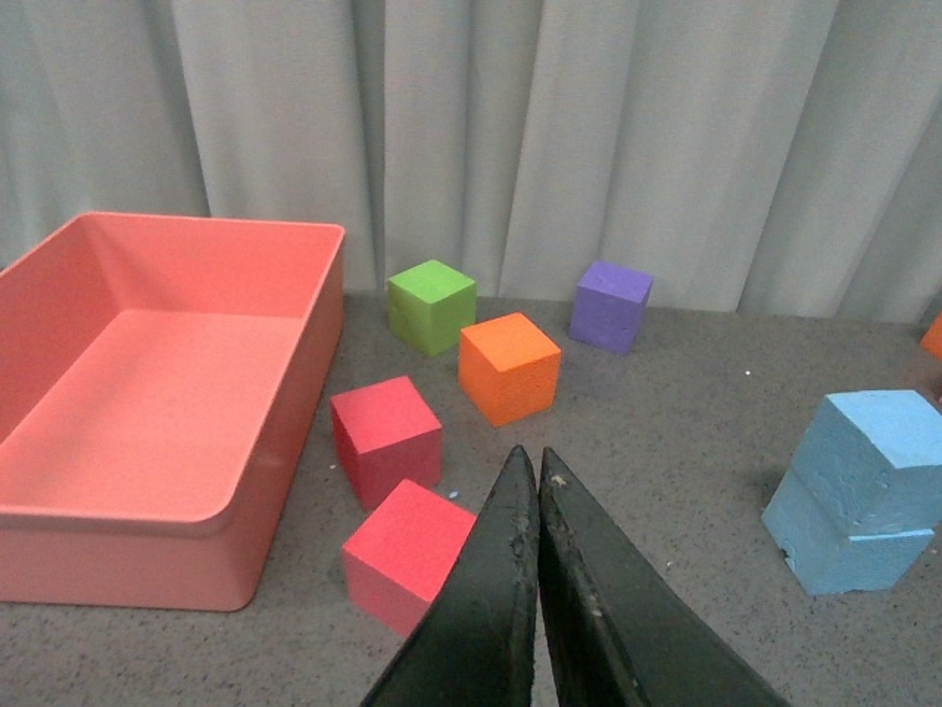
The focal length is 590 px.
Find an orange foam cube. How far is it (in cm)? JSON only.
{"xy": [508, 361], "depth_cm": 46.0}
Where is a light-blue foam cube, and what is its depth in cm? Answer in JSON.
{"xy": [832, 560], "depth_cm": 35.4}
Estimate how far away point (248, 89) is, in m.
0.532
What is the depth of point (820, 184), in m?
0.577
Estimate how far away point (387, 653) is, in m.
0.330
